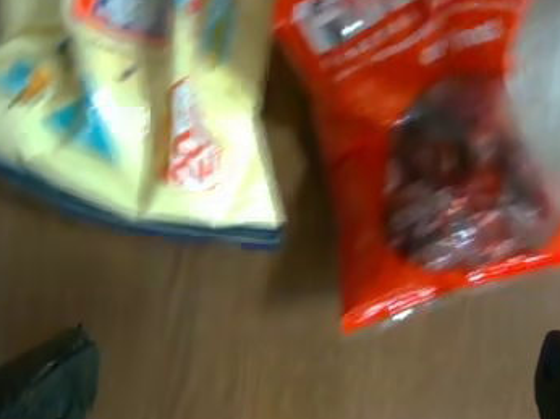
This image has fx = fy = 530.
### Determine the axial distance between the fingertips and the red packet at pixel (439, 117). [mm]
~102mm.

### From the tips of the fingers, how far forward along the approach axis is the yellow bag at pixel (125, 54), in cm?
~10.2cm.

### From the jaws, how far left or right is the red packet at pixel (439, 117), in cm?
Right by 4.3cm.

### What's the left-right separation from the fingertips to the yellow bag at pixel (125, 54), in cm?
Left by 6.4cm.

